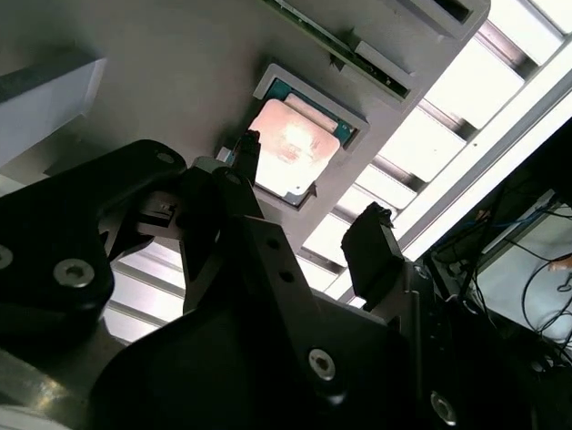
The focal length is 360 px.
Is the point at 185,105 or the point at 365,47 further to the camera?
the point at 185,105

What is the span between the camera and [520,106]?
192mm

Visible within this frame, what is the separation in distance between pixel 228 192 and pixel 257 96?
80 millimetres

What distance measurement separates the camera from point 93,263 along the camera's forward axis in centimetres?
6.6

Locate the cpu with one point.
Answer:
(293, 146)

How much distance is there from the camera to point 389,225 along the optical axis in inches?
5.56

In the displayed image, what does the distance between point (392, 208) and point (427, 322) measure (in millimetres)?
145

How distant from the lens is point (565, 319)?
136.0cm

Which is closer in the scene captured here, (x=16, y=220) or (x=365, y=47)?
(x=16, y=220)

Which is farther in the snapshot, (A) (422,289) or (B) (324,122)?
(B) (324,122)

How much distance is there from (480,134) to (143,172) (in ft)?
0.603

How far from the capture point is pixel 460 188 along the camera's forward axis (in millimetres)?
220

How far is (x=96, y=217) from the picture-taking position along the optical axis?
0.250 ft

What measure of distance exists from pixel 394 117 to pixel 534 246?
122.0cm

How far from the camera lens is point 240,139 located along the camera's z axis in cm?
14.8

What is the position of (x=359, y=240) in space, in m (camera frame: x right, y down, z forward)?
(0.029, 0.010, 0.144)

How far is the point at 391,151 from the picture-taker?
20.6 cm

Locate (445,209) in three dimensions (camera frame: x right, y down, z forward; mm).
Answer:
(101, -3, 229)
